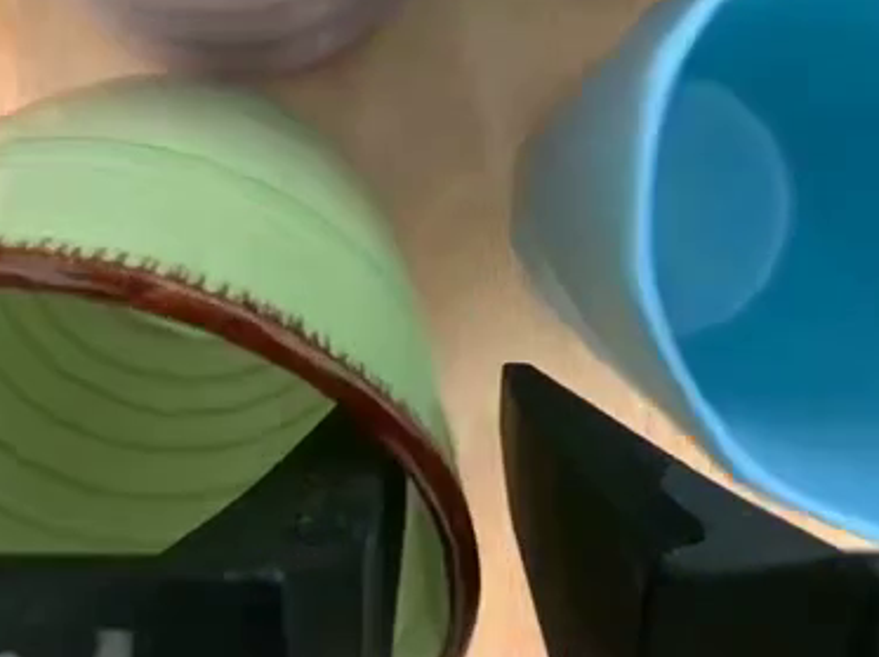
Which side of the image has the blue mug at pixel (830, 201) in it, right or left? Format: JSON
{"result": "right"}
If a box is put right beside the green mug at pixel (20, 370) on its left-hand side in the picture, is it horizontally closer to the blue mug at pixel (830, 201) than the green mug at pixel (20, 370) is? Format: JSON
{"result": "no"}
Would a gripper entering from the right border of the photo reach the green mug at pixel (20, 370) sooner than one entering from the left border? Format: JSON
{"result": "no"}
